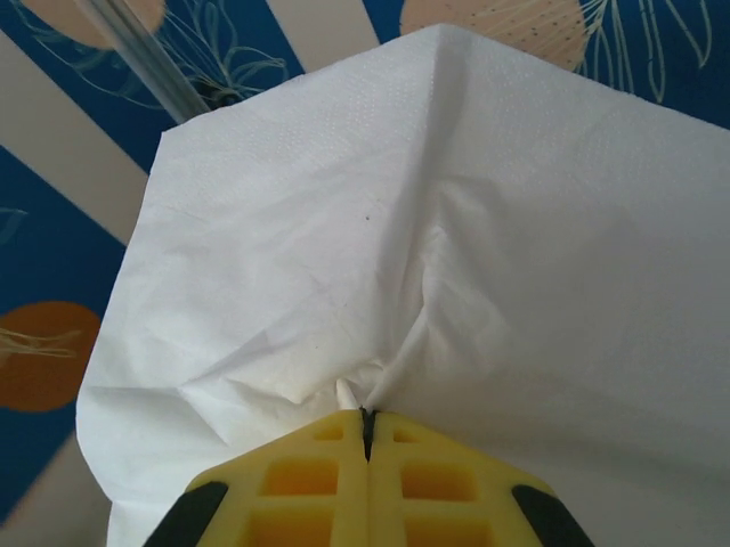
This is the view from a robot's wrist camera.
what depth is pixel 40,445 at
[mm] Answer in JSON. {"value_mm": 641}
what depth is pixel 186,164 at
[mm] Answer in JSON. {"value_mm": 145}
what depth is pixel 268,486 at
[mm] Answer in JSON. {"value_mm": 66}
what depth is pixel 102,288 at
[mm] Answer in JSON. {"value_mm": 678}
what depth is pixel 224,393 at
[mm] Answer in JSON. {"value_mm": 106}
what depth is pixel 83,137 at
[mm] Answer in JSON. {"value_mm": 627}
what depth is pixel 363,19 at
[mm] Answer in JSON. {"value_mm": 461}
